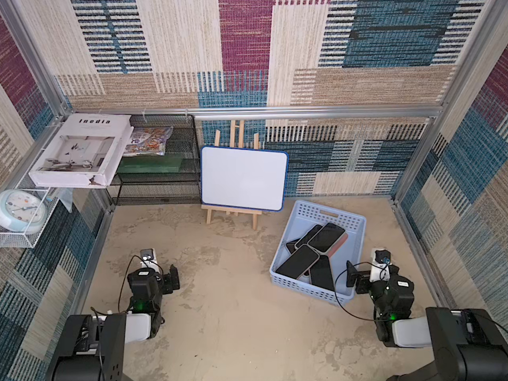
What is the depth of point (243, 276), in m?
1.005
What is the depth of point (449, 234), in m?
0.973
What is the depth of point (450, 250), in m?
0.977
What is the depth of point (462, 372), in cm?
44.6
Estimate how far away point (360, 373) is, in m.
0.819
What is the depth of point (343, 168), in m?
1.170
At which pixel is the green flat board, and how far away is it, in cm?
(167, 163), 108.6 cm
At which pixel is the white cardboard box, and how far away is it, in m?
(87, 149), 0.766 m
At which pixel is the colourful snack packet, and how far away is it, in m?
(151, 141), 0.858 m
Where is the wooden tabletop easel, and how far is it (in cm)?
(254, 213), 109.0 cm
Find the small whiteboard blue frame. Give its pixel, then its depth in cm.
(254, 171), 139.2 cm
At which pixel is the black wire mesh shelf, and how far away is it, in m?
(172, 178), 1.170 m
